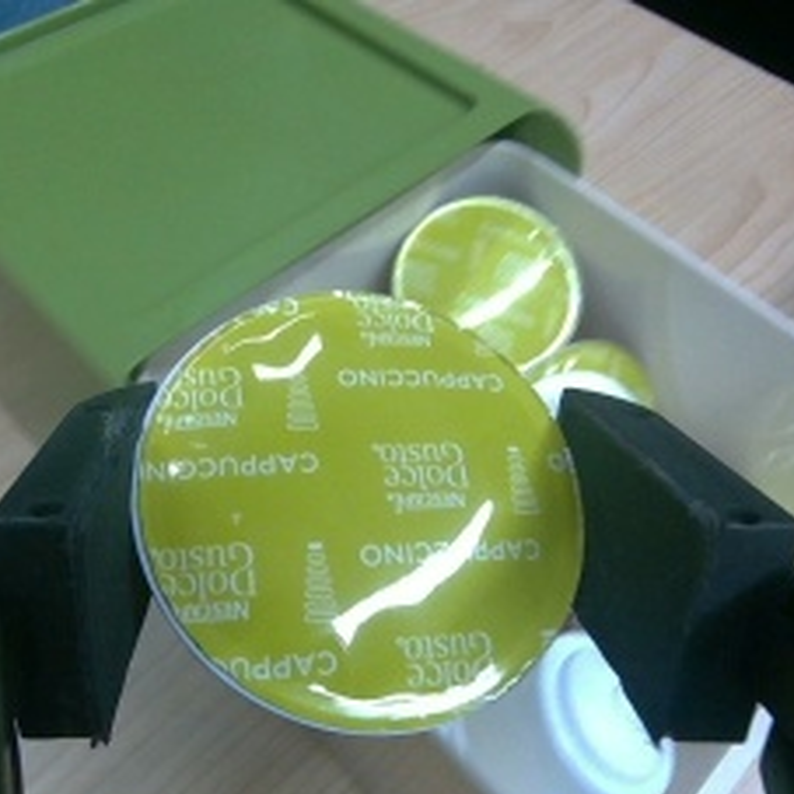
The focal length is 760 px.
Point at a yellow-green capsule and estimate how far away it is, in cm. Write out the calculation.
Position in the image: (358, 505)
Endpoints: (138, 514), (578, 514)
Span in the image = 578 - 138 = 440 px
Physical span ≈ 4.6 cm
Depth = focal length * physical span / span in the image = 760 * 4.6 / 440 = 7.9 cm
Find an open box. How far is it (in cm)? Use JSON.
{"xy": [753, 376], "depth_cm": 19.5}
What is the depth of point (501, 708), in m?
0.166
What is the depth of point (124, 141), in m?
0.196
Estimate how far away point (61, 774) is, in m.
0.227
